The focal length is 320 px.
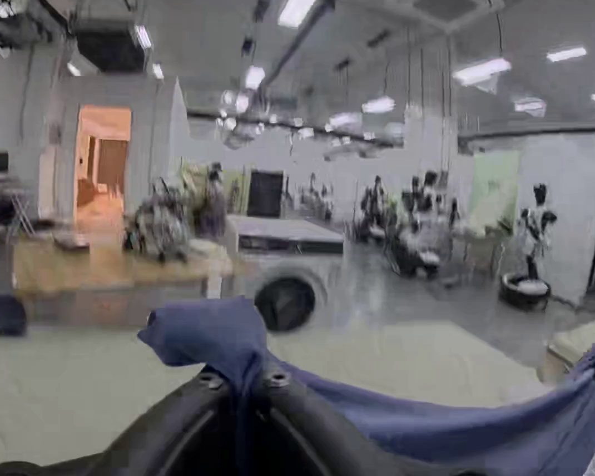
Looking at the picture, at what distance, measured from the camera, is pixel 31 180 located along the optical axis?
13.977ft

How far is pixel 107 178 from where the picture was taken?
5502mm

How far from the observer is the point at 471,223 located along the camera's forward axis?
5.191 m

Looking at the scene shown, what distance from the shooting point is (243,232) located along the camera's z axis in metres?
1.561

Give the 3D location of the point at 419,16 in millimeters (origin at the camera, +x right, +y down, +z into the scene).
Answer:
(1579, -2546, 3018)

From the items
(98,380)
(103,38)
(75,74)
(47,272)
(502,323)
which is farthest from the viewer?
(75,74)

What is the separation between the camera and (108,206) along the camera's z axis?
5610 millimetres

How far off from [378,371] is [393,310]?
2471 millimetres

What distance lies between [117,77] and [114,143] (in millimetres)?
1406

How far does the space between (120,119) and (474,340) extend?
6.543 m

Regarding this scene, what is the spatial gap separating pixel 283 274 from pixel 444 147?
21.105 feet

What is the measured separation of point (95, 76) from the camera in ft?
16.208

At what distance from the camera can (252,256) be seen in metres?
1.564

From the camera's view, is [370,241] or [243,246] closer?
[243,246]

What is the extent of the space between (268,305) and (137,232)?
792 mm

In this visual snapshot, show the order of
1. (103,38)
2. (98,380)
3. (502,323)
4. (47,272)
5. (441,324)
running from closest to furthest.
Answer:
(98,380), (47,272), (441,324), (502,323), (103,38)

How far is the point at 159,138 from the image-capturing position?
5.626 meters

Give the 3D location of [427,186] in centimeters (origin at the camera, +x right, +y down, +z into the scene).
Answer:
(197.1, -74.1, 450.5)

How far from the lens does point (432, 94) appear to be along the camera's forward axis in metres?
6.380

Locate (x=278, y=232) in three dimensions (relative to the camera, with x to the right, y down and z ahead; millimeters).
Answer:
(-96, -27, 1654)

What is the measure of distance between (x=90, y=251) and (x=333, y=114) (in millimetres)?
8031

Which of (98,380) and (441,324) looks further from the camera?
(441,324)

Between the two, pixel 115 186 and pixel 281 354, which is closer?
pixel 281 354
